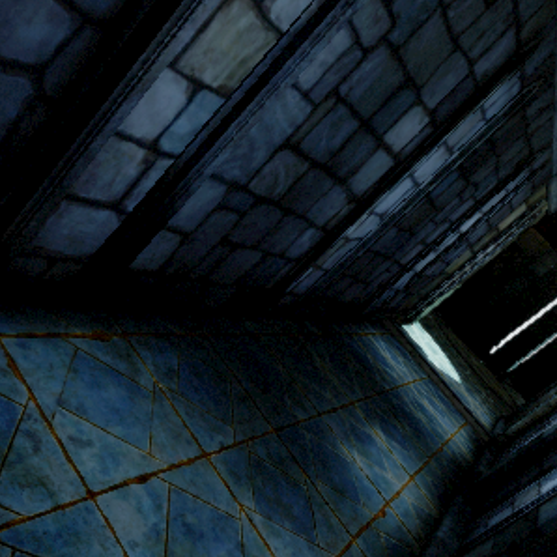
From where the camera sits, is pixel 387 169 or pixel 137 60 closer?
pixel 137 60

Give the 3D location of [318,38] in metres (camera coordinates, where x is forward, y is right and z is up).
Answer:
(3.66, 0.22, 1.37)

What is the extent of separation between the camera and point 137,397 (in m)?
3.77

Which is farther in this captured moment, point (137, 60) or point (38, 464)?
point (137, 60)

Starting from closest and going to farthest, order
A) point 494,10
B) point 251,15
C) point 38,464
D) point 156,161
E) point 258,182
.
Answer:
point 38,464 → point 251,15 → point 156,161 → point 258,182 → point 494,10

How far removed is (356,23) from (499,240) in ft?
33.9

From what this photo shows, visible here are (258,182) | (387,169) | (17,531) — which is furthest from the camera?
(387,169)

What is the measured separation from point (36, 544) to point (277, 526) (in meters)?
1.89

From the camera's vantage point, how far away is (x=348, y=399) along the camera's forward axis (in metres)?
6.95

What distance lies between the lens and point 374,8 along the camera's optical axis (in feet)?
12.4

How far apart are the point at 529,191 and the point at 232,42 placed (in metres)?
8.95

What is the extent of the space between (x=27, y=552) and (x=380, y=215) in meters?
5.32

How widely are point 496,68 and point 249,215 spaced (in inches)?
106

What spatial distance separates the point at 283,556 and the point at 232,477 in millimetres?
598

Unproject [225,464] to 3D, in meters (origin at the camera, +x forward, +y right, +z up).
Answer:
(3.97, -0.37, -1.28)

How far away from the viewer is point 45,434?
2920mm

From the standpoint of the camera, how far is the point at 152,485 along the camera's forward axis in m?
3.25

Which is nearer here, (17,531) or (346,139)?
(17,531)

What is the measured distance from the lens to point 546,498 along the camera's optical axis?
5.15 metres

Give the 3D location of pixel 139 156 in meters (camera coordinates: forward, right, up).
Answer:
(3.39, -0.79, 0.67)

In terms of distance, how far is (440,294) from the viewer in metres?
13.8

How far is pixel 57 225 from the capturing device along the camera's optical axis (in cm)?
338

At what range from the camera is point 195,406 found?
4230 millimetres
